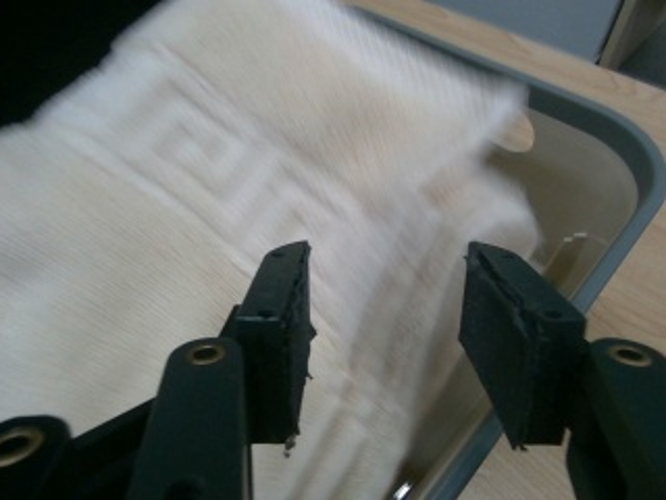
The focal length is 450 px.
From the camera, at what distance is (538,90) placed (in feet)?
0.594

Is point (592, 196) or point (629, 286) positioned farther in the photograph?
point (629, 286)

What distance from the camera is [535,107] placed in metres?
0.184

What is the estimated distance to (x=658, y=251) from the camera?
0.758 feet

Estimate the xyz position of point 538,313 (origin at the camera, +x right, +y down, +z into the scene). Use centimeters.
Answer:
(3.3, 1.0, 7.2)

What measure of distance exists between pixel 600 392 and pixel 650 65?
160.3cm

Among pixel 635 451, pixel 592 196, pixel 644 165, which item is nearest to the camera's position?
pixel 635 451

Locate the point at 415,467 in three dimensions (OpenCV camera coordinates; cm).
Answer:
(3.3, 8.7, 17.9)

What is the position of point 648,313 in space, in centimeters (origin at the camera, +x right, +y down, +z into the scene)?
(15.2, 3.1, 21.1)

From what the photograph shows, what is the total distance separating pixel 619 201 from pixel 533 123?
0.047 metres

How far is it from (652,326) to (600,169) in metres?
0.088

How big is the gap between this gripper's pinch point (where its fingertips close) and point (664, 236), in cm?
20.9

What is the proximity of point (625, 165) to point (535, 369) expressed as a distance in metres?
0.129

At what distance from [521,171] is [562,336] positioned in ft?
0.492

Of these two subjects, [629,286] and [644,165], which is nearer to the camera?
[644,165]

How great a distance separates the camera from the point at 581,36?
1159mm

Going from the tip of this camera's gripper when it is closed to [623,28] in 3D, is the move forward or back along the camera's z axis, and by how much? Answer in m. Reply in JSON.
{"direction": "forward", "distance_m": 0.986}

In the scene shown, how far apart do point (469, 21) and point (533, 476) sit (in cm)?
35.9

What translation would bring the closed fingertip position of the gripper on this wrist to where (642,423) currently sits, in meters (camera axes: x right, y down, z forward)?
(0.024, 0.014, -0.060)

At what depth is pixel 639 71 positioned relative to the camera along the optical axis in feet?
4.136

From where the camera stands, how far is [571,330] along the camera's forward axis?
70 mm

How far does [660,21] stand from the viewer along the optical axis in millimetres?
1360

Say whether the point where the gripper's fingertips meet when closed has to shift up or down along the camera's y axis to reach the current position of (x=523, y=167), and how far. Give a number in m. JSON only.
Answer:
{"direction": "up", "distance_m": 0.044}

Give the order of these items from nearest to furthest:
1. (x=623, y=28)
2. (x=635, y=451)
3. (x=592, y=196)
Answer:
(x=635, y=451), (x=592, y=196), (x=623, y=28)

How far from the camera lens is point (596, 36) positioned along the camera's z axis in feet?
3.741

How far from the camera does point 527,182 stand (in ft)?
0.665
